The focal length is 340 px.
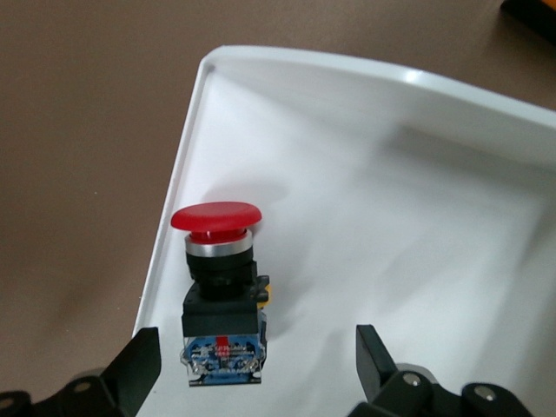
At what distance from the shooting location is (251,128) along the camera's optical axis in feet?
0.514

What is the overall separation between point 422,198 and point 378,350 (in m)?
0.077

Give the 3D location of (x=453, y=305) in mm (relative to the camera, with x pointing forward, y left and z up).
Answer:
(175, -90, -50)

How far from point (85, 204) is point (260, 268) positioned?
0.768ft

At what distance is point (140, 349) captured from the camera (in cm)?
12.9

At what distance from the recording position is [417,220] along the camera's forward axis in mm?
165

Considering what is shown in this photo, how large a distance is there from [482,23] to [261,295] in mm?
308

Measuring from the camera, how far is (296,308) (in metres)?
0.171

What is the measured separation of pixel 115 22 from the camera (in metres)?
0.291

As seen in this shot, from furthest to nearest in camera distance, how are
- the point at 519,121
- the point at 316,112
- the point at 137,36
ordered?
the point at 137,36 > the point at 316,112 > the point at 519,121

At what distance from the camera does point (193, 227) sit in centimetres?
13.4

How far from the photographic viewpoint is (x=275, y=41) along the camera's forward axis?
29.3cm

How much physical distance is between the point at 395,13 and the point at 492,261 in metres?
0.230

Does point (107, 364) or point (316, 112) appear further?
point (107, 364)

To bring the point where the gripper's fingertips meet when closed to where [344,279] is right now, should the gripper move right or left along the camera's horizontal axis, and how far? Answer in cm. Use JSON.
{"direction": "right", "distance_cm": 4.3}

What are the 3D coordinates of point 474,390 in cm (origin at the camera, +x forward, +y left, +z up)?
(9.7, -5.7, -5.3)

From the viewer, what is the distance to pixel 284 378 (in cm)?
17.7

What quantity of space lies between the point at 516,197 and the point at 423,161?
0.051 metres

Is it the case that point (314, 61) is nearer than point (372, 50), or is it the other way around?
point (314, 61)

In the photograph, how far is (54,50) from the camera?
29.5cm

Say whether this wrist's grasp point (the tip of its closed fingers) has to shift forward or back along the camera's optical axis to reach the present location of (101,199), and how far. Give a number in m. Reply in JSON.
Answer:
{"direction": "forward", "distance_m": 0.154}

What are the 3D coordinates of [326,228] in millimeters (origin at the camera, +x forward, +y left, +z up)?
(165, -23, -9)

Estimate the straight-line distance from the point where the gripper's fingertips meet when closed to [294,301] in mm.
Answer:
23

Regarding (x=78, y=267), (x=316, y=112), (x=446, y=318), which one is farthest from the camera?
(x=78, y=267)

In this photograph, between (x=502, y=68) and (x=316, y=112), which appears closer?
(x=316, y=112)

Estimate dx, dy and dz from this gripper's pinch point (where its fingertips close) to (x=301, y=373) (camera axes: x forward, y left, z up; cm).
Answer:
(1.3, -2.2, -2.6)

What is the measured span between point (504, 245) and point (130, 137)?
0.981 ft
